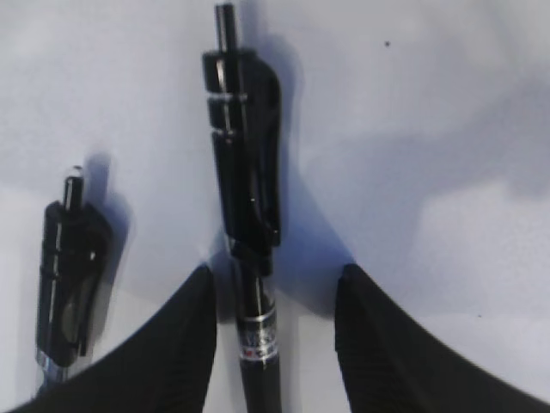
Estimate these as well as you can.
What's the depth of the pen @ column 249, row 198 in this frame in centimeters? Answer in JSON.
Answer:
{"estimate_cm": 9.8}
how far away is the spot at column 293, row 359 from the camera in this shot
(in centimeters) Answer in JSON.
Answer:
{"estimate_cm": 13.2}
Tell me if the spot at column 251, row 288 is beyond 20 cm from the camera. Answer in JSON.
Answer:
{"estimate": false}
dist the spot at column 535, row 228 to the pen @ column 249, row 198 in centimeters? Answer in JSON.
Answer:
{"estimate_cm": 7.6}
